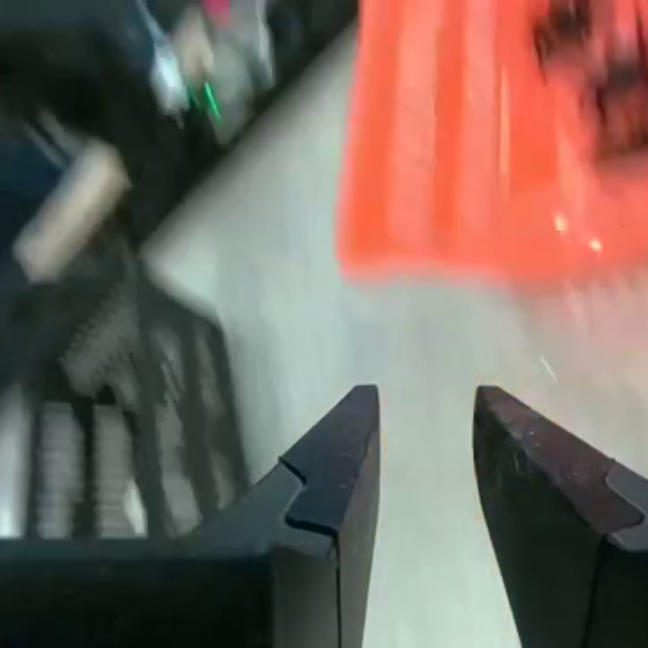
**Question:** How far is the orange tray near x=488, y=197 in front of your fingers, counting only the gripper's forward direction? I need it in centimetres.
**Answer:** 8.1 centimetres

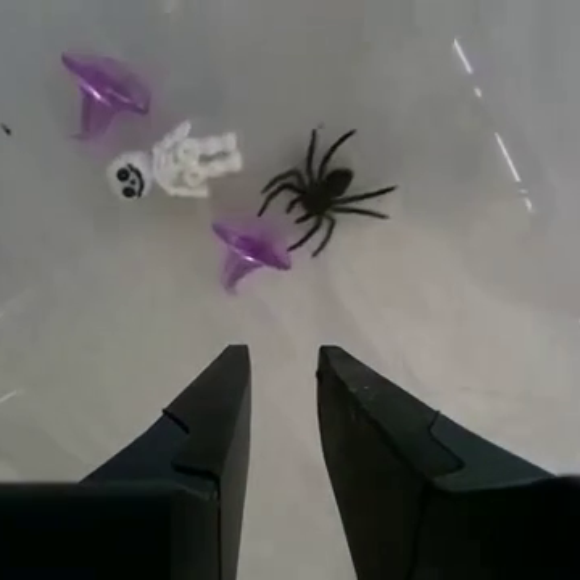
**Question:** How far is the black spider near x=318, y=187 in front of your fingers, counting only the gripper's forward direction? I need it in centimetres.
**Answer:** 4.8 centimetres

